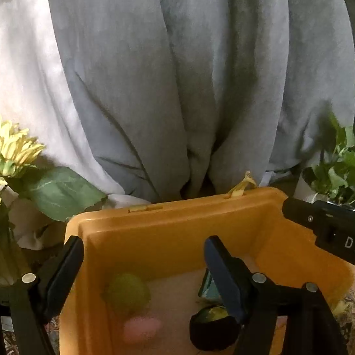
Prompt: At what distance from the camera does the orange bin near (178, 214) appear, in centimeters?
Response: Looking through the camera, the orange bin near (178, 214) is about 23.0 cm away.

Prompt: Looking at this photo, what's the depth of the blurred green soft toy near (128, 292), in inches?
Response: The blurred green soft toy near (128, 292) sits 8.9 in from the camera.

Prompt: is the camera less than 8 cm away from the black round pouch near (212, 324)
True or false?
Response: false

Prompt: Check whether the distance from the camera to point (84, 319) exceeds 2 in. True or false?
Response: true

